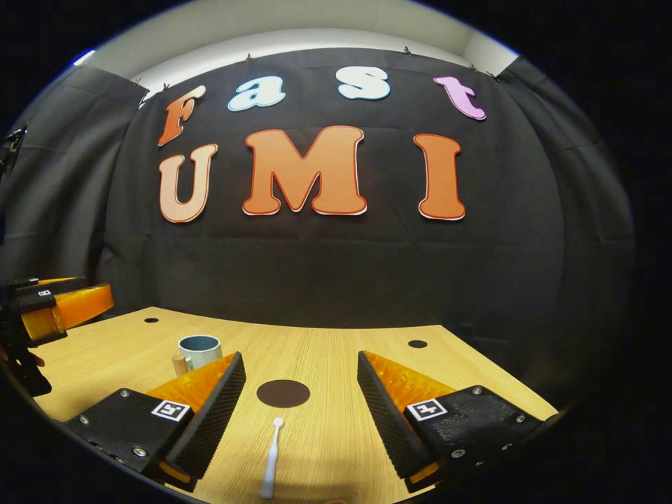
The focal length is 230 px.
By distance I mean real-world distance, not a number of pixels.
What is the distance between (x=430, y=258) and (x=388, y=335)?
27.8 cm

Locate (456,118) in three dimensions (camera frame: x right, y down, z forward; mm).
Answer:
(457, -531, 572)

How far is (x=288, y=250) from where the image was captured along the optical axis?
646mm

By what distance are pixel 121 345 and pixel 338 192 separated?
74.7 cm

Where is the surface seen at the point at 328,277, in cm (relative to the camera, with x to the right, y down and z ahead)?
(-2.0, 8.4, 64.9)

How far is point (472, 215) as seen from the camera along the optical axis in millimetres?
602

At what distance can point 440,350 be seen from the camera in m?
0.461

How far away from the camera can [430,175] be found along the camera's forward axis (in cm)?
59.7

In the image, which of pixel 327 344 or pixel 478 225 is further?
pixel 478 225

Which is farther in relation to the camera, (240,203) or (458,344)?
(240,203)

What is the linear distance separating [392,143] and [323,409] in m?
0.748

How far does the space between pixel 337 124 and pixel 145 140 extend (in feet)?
3.088

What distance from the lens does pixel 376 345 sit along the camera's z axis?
522 mm

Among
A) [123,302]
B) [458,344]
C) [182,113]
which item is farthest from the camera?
[182,113]

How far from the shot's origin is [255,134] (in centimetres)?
61.0

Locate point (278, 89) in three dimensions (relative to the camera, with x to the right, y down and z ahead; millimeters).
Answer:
(-179, -701, 611)

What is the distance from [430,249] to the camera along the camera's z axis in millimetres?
621

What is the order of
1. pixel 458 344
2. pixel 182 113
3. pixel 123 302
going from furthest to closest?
1. pixel 182 113
2. pixel 123 302
3. pixel 458 344

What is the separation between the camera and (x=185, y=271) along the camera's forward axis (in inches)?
26.81

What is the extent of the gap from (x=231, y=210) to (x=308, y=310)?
43.4 cm

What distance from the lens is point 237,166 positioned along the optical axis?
2.061 feet

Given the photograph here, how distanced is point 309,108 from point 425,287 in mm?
748

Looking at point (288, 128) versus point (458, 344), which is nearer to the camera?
point (458, 344)
